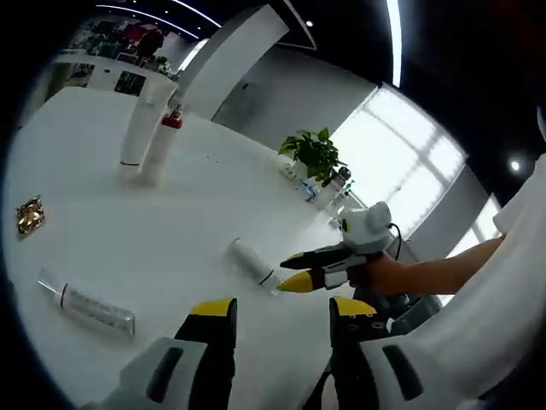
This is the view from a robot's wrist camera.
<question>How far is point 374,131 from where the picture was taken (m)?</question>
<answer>2.071 metres.</answer>
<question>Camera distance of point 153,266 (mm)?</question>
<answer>Roughly 180 millimetres.</answer>
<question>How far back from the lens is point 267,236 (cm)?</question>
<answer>It's roughly 42.2 centimetres from the lens.</answer>
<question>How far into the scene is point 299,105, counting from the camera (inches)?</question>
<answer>About 96.4 inches from the camera.</answer>
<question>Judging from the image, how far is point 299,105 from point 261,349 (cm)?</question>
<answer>That's roughly 298.1 centimetres.</answer>
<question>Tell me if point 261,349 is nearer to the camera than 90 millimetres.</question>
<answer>No</answer>
